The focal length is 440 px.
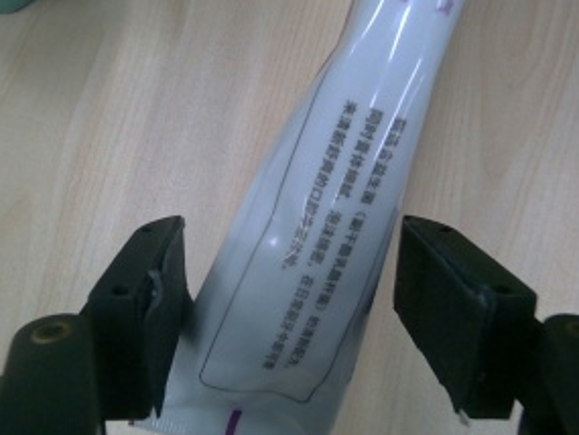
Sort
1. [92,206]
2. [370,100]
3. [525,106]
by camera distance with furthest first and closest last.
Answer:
[525,106]
[92,206]
[370,100]

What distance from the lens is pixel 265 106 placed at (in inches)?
6.61

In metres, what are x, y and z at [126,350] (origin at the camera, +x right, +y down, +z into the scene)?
(-0.025, 0.021, 0.066)

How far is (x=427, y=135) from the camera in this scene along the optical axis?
17.2cm

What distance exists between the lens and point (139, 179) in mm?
159

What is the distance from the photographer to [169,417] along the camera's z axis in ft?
0.289

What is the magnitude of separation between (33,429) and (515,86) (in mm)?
190

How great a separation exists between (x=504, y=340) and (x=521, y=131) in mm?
129

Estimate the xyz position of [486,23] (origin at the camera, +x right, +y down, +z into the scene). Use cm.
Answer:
(7.7, -7.7, 18.1)

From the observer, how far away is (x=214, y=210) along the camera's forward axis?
0.526ft

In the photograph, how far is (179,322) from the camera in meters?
0.089

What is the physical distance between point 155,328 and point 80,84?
0.127 meters

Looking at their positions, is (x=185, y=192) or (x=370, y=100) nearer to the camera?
(x=370, y=100)

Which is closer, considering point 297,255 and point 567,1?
point 297,255

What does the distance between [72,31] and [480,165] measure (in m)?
0.165

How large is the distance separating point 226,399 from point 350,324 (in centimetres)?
2.9

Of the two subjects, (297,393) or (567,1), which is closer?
(297,393)

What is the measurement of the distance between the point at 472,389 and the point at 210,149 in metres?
0.120

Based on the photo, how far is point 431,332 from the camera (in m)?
0.085

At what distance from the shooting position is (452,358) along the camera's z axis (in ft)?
0.256

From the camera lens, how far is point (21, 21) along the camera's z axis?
0.163 m

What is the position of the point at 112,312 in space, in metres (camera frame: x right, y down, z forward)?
(-0.027, 0.014, 0.065)

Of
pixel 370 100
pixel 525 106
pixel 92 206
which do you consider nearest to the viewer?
pixel 370 100
